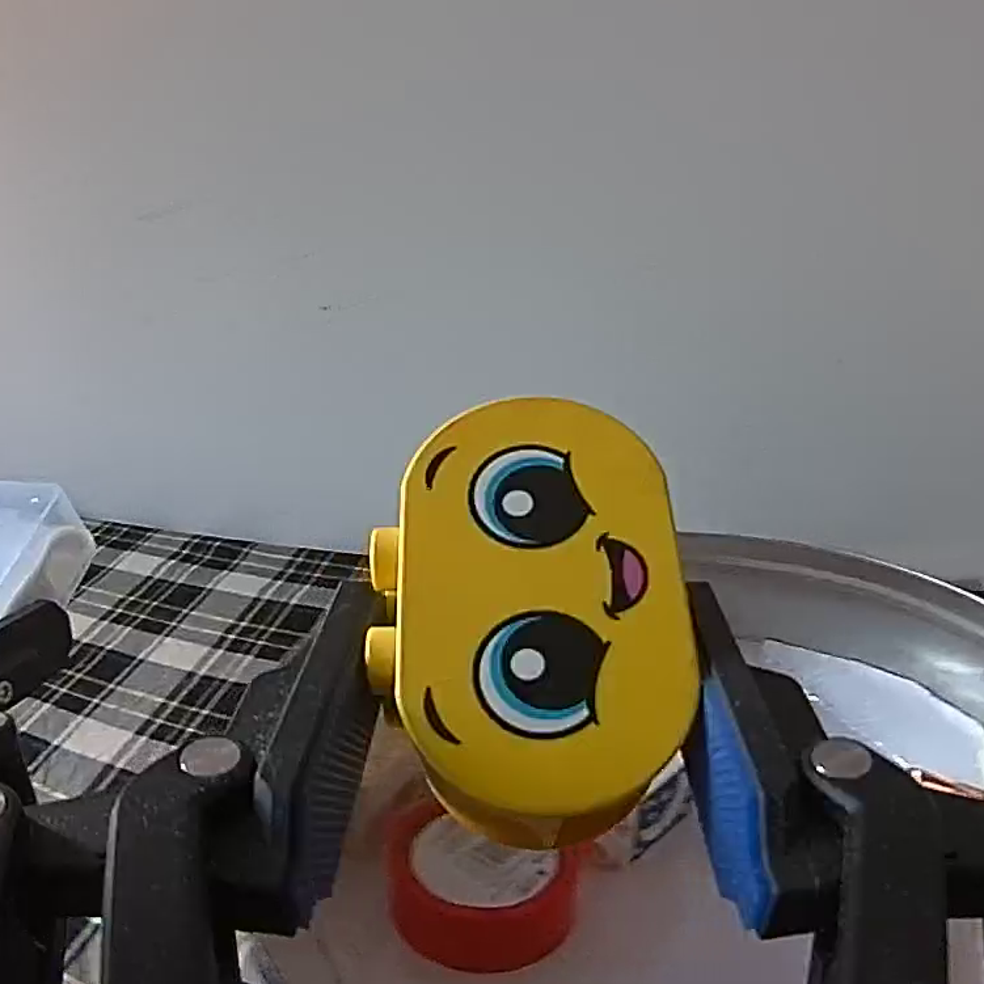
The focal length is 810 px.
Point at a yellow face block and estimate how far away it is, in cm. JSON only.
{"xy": [535, 661], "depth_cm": 9.5}
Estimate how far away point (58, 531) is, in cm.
18.3
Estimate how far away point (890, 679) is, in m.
0.289
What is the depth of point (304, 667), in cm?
9.6
